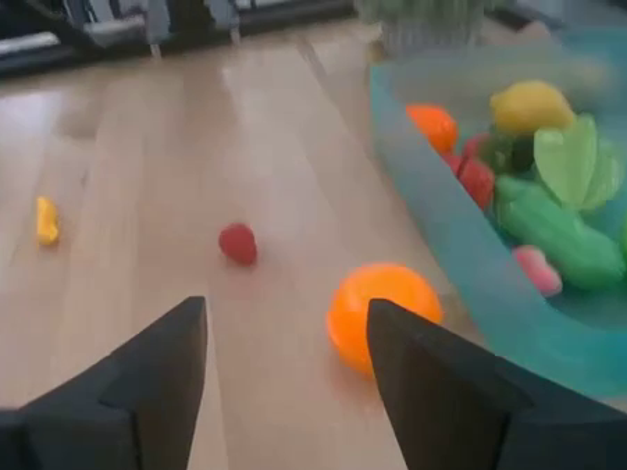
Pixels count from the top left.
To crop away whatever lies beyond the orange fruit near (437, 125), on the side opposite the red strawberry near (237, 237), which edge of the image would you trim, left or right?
right
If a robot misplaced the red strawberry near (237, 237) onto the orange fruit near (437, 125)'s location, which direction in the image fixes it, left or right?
left
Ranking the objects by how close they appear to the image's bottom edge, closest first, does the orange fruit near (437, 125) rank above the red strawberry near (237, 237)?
no
